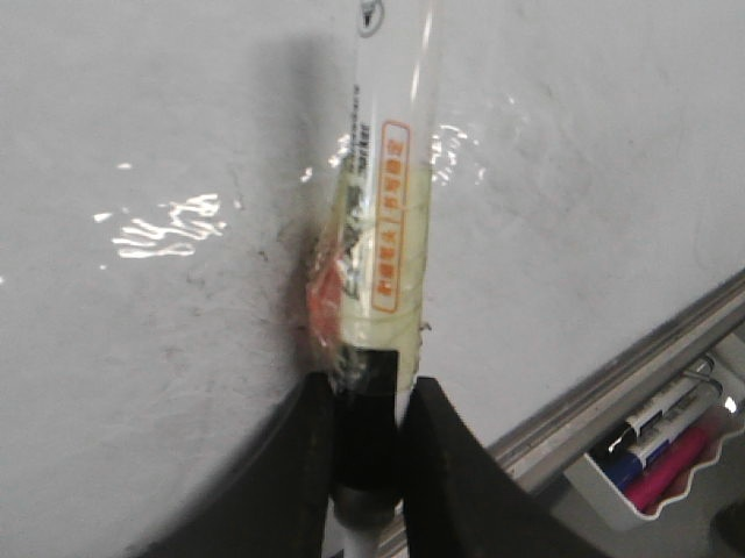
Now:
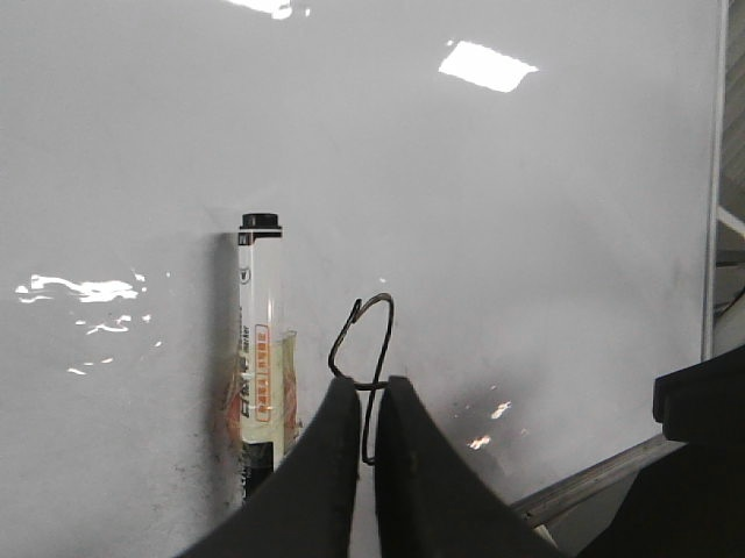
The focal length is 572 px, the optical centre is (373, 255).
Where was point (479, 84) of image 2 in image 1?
out of view
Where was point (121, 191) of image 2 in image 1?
out of view
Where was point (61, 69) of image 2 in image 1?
out of view
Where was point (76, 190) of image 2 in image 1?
out of view
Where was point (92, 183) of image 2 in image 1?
out of view
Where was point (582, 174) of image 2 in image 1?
out of view
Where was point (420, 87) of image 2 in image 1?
out of view
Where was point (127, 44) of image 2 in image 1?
out of view
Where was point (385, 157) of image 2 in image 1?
out of view
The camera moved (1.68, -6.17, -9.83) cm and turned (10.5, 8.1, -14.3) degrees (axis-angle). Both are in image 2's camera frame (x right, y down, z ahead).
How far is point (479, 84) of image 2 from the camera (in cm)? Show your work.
Same point in image 1: out of view, so can't triangulate
Depth ≈ 30.5 cm
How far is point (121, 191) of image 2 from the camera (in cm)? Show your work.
Same point in image 1: out of view, so can't triangulate
Depth ≈ 18.4 cm
